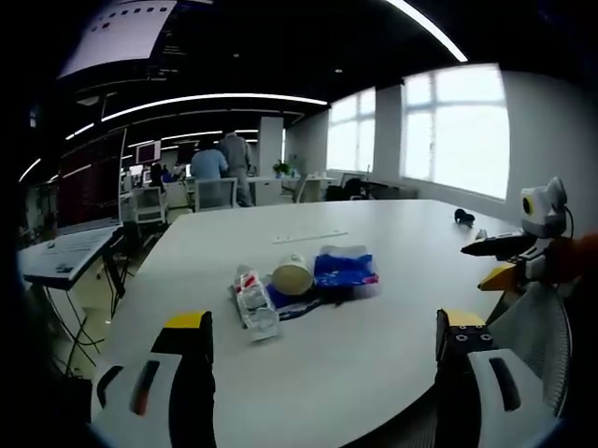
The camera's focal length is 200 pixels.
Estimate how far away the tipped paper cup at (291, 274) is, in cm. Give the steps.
Physical span ≈ 7.2 cm
Edges: (280, 262), (305, 291)
Span in pixels = √((305 − 280)² + (291 − 262)²) = 38 px
Depth = focal length × physical span / span in pixels = 200 × 7.2 / 38 = 37.9 cm
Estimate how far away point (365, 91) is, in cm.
315.5
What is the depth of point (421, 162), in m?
2.541
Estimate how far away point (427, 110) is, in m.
2.207
